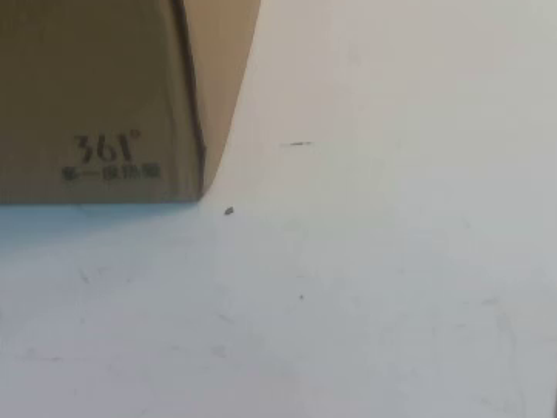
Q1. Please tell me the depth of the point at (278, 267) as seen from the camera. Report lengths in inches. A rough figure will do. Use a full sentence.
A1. The distance between the lens and the point at (278, 267) is 13 inches.

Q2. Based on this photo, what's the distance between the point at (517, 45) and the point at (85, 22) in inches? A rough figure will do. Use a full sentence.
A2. The straight-line distance between the point at (517, 45) and the point at (85, 22) is 8 inches.

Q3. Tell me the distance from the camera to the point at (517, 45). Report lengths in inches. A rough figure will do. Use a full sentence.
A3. Relative to the camera, the point at (517, 45) sits at a depth of 16 inches.

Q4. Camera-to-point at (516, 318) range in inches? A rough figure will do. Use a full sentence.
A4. From the lens, the point at (516, 318) is about 11 inches away.

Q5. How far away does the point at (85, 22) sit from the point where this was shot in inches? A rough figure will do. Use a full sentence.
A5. The point at (85, 22) has a depth from the camera of 11 inches.

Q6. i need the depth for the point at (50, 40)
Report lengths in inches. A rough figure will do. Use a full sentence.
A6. The distance between the lens and the point at (50, 40) is 12 inches.

